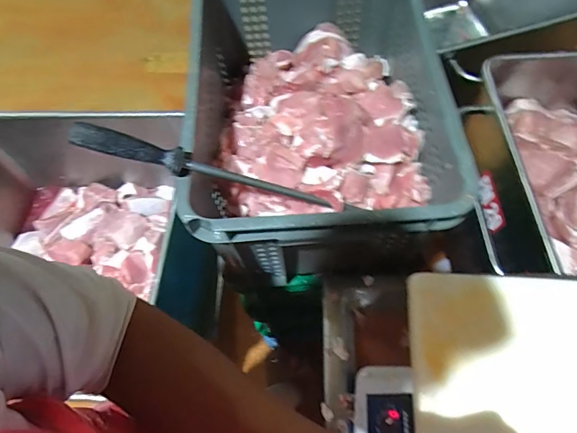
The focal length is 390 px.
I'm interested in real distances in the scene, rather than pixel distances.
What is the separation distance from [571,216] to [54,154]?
51.54 inches

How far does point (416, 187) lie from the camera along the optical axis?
0.587 metres

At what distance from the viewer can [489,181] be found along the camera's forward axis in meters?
0.952

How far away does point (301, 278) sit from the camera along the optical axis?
0.685 metres

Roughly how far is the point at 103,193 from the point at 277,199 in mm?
857

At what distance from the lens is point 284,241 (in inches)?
19.37

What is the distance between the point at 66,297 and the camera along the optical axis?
279 millimetres

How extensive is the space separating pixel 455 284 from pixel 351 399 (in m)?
0.212

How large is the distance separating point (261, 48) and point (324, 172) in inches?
17.89

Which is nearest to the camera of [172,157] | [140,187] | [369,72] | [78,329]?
[78,329]

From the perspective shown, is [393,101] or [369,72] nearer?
[393,101]

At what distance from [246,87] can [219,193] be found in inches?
9.18

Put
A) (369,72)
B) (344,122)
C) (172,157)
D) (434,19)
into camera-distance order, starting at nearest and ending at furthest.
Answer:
(172,157)
(344,122)
(369,72)
(434,19)

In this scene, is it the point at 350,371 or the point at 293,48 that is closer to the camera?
the point at 350,371

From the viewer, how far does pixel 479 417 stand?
1.144 feet

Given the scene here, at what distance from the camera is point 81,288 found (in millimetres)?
299

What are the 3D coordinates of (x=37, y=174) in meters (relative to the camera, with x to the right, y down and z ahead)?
(-0.766, -0.129, 1.207)

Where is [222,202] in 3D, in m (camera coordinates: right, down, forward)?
(-0.109, -0.023, 0.653)

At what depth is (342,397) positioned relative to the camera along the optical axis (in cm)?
49.9

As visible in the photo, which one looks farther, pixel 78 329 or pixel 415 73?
pixel 415 73

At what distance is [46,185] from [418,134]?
118.0 centimetres

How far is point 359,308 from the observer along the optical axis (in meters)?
0.571

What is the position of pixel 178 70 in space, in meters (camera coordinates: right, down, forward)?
(-0.553, -0.734, 1.982)
